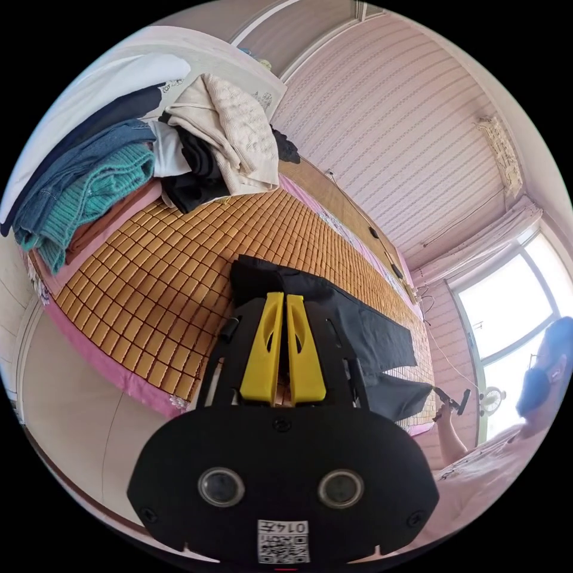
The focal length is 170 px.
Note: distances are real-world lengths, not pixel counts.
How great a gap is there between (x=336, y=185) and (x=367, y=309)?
5.219 feet

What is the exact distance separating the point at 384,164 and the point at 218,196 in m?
2.058

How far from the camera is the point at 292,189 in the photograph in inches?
35.01

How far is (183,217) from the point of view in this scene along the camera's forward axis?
381 mm

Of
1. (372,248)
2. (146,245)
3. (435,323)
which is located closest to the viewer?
(146,245)

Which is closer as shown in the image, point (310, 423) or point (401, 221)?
point (310, 423)

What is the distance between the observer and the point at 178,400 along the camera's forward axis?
222 millimetres

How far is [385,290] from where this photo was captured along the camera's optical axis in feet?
3.382

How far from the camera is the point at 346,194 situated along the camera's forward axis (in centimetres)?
172.5

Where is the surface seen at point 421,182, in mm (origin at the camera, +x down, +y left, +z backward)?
(-1338, -1603, -1410)

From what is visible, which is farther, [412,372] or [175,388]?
[412,372]

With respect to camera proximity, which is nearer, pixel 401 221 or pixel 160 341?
pixel 160 341

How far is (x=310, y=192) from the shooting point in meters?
1.038

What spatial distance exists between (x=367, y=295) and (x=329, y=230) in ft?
1.344

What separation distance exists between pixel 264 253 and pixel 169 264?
27.3 cm

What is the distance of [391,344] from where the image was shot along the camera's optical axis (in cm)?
75.2

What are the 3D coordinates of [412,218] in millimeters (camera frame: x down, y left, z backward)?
(-992, -1656, -1783)

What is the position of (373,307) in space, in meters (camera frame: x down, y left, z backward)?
(0.078, -0.425, -0.795)

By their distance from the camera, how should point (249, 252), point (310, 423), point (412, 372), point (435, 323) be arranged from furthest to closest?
point (435, 323) → point (412, 372) → point (249, 252) → point (310, 423)

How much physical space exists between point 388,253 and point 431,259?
1.375 metres

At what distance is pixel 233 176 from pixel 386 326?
0.913 meters

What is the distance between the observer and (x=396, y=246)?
2.143m

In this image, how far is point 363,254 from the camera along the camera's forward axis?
1050 mm
